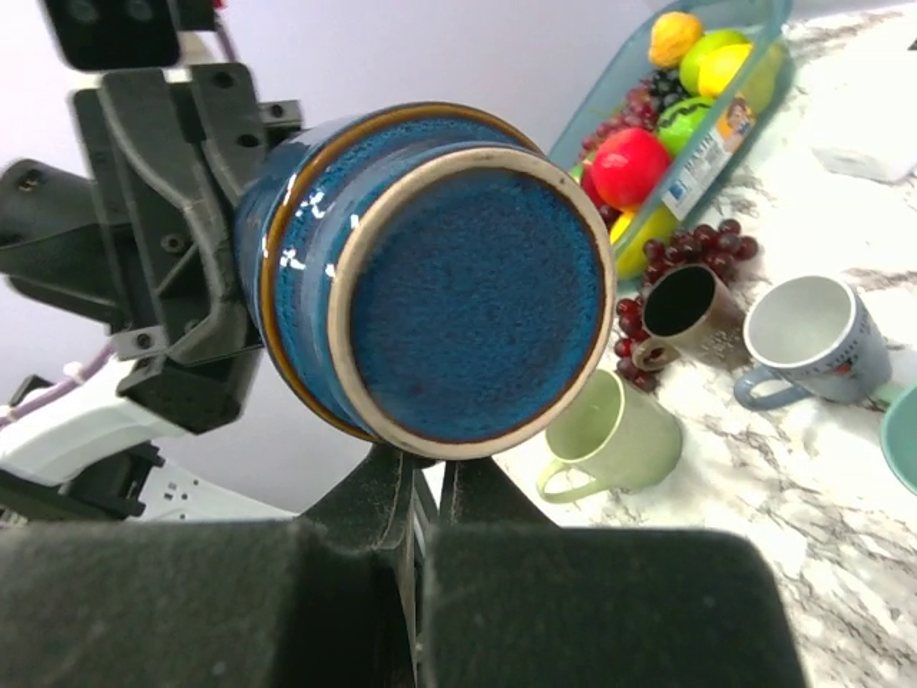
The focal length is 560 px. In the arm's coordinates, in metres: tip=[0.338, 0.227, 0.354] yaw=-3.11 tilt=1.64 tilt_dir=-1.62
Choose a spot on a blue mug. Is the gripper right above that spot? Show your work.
Blue mug: at (427, 268)
Where the gripper would land: (907, 678)
Gap right in the picture ≈ 0.048 m (measured in the arm's xy plane; from this camera angle, the point appears left of the landing spot)
Gap up in the picture ≈ -0.021 m (measured in the arm's xy plane; from this camera angle, the point appears above the landing spot)
Picture right, in the arm's axes = (cos(yaw), sin(yaw)) = (cos(-3.11), sin(-3.11)) = (-1.000, -0.032)
Picture up, in the arm's axes = (-sin(yaw), cos(yaw)) = (0.032, -1.000)
Move = gap right × picture right + gap up × picture up = 0.048 × (-1.000, -0.032) + (-0.021) × (0.032, -1.000) = (-0.049, 0.019) m
Goal = tip + move = (0.338, 0.227) + (-0.049, 0.019) = (0.289, 0.246) m
Length of the move = √((-0.049)² + 0.019²) = 0.053 m
Lined up (within 0.02 m)? 0.053 ≥ 0.02, so no
